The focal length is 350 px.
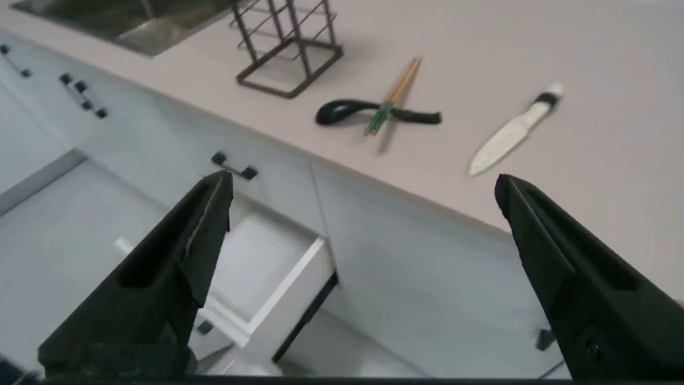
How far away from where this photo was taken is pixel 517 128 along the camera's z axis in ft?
1.468

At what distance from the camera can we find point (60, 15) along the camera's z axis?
40.57 inches

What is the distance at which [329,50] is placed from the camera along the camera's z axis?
0.618m

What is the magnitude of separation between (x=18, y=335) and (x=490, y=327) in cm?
154.4

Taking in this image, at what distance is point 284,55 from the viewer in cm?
62.2

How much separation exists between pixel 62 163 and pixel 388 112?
1828mm

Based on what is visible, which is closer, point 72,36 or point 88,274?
point 72,36

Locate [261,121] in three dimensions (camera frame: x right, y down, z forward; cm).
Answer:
(-11.3, -10.1, 50.1)

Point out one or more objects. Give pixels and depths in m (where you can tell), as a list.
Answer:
- black spoon (340, 110): 0.468 m
- dark wire rack (286, 39)
- white knife (516, 132): 0.445 m

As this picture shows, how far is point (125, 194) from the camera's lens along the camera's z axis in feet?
5.056

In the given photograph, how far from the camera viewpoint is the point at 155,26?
1196 mm

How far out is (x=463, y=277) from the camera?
482 millimetres

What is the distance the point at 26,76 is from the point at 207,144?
974mm

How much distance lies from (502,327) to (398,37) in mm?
532

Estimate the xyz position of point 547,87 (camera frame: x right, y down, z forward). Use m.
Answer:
(0.314, -0.158, 0.523)

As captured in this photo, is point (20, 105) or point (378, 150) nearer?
point (378, 150)

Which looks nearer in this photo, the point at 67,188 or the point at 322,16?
the point at 322,16

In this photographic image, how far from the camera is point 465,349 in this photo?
67.6cm
